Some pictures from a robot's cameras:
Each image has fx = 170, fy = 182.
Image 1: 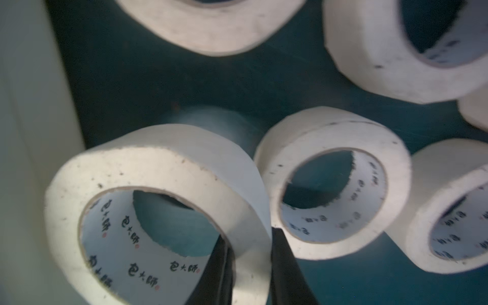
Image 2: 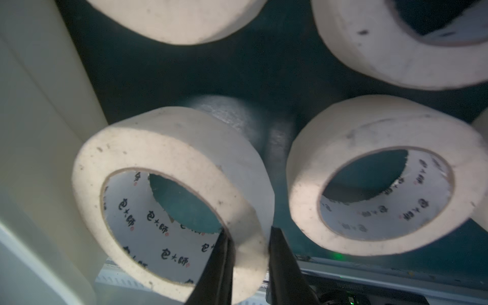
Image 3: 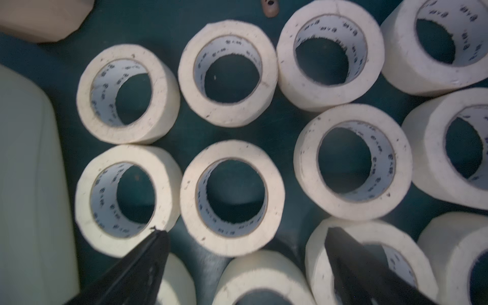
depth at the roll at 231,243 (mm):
189
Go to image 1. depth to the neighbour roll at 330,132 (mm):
106
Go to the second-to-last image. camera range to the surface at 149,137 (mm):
69
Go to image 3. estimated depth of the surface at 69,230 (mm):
210
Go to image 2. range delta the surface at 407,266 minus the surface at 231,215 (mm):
127
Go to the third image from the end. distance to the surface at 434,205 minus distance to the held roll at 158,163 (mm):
67
